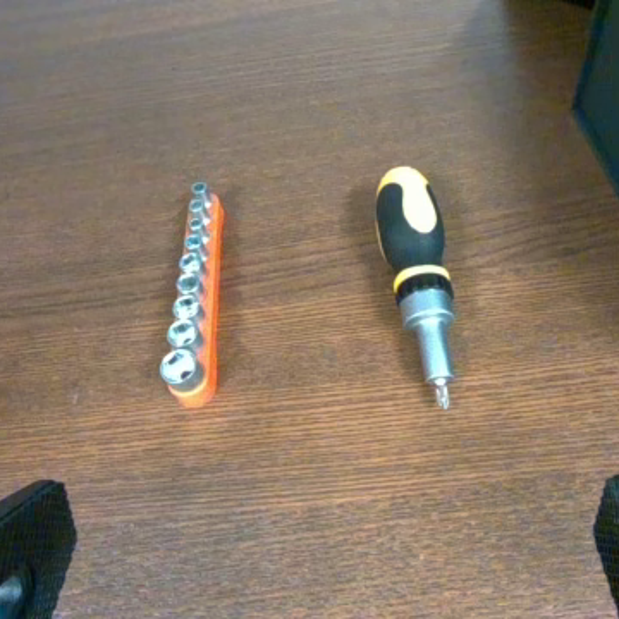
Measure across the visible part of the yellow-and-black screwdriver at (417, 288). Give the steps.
Actual size ≈ 2.3 cm
Edge pixels: (395, 294), (449, 281)
Apparent size = √((449 − 395)² + (294 − 281)²) = 56 px
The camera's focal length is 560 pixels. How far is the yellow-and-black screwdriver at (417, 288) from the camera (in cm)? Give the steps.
Depth = focal length × actual size ÷ apparent size = 560 × 2.3 ÷ 56 = 23.0 cm
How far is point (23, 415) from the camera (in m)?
0.25
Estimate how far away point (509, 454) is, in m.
0.21
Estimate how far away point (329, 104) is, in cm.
35.0
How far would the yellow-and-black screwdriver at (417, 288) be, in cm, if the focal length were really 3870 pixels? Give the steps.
Depth = focal length × actual size ÷ apparent size = 3870 × 2.3 ÷ 56 = 158.9 cm
